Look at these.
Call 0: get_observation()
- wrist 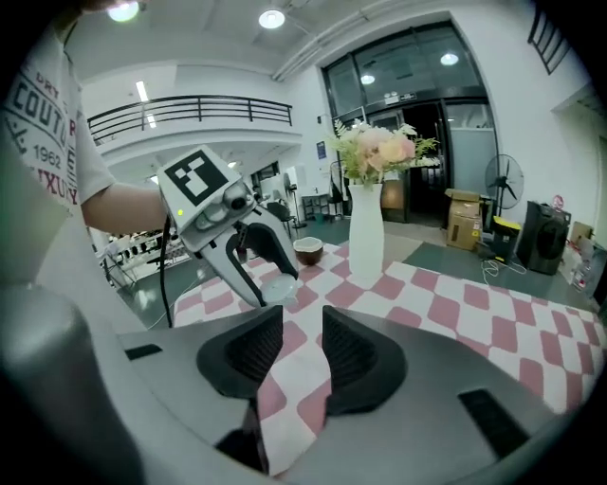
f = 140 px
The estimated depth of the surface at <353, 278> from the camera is 14.5in.
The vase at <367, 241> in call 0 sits 13.0in from the camera.
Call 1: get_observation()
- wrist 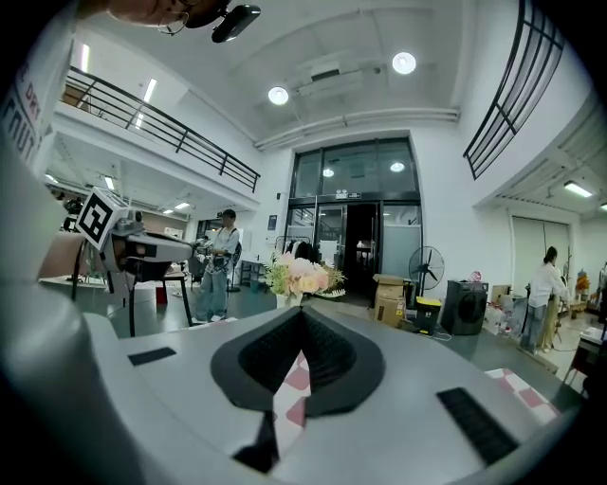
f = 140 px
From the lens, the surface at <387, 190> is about 119.3in away.
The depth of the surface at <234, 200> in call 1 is 139.2in.
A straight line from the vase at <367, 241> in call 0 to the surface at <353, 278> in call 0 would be 4.3in long.
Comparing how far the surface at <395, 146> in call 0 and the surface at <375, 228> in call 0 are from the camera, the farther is the surface at <375, 228> in call 0.
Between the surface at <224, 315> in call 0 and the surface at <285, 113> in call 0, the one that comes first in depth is the surface at <224, 315> in call 0.
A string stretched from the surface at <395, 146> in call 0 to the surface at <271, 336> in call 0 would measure 11.3in.
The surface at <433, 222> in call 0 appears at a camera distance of 95.7in.
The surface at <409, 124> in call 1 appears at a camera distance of 102.8in.
